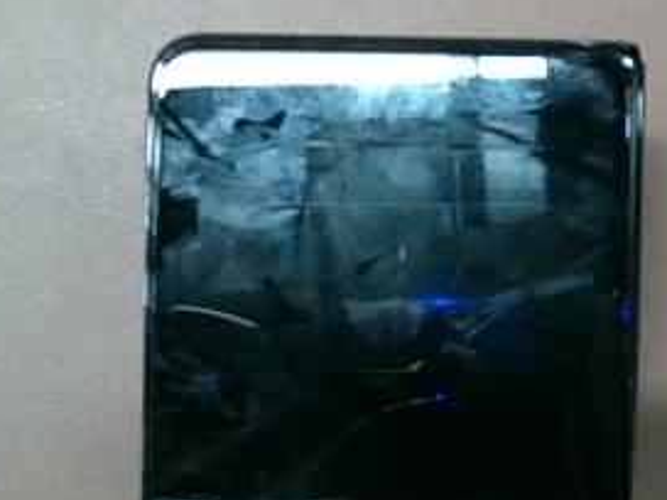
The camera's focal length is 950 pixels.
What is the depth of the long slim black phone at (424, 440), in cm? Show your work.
Actual size ≈ 6.9 cm
Edge pixels: (147, 435), (630, 444)
Size in pixels = √((630 - 147)² + (444 - 435)²) = 483 px
Depth = focal length · actual size / size in pixels = 950 · 6.9 / 483 = 13.6 cm
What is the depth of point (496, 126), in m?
0.135
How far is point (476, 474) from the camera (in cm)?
13.5
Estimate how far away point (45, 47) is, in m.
0.175
